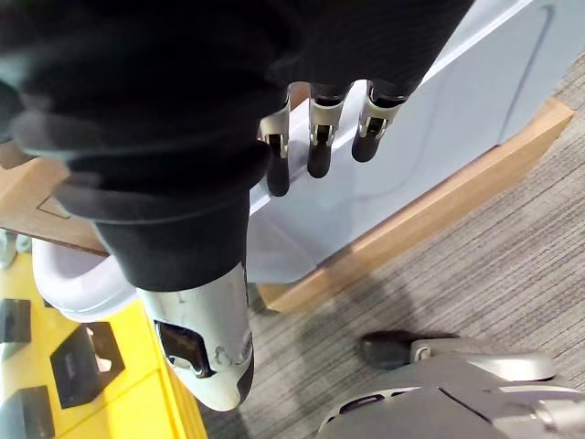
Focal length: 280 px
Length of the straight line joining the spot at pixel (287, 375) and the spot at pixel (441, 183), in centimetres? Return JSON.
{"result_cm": 49.0}
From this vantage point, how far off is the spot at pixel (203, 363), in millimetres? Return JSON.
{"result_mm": 88}
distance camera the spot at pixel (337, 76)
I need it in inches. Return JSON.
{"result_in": 2.7}
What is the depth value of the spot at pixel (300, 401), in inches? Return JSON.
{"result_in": 23.0}
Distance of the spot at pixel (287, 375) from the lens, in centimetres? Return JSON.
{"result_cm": 60.8}
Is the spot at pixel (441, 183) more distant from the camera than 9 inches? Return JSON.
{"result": true}
